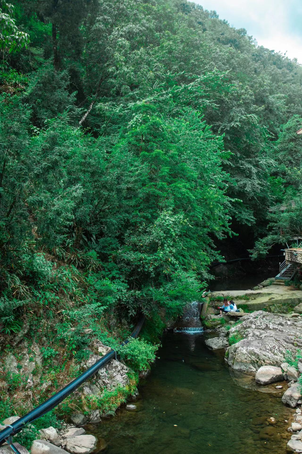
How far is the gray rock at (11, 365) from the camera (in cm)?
559.4
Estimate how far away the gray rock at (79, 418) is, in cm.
564.1
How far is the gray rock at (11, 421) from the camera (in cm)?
460.5
